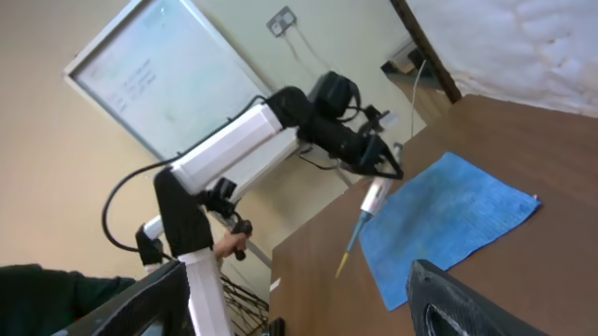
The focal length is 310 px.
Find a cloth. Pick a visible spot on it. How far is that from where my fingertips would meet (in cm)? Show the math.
Where the fingertips would meet: pixel (298, 264), depth: about 9.9 cm
Cloth: pixel (453, 209), depth: about 60.9 cm
Forward = object depth - fingertip depth = 60.9 - 9.9 = 51.0 cm
Right of the fingertips: about 31.2 cm
Down from the fingertips: about 4.8 cm
Distance = sqrt(forward^2 + right^2 + down^2) = sqrt(51.0^2 + 31.2^2 + 4.8^2) = 60.0 cm
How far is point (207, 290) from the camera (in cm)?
48.1
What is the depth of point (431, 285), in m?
0.083
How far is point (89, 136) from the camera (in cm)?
157.8
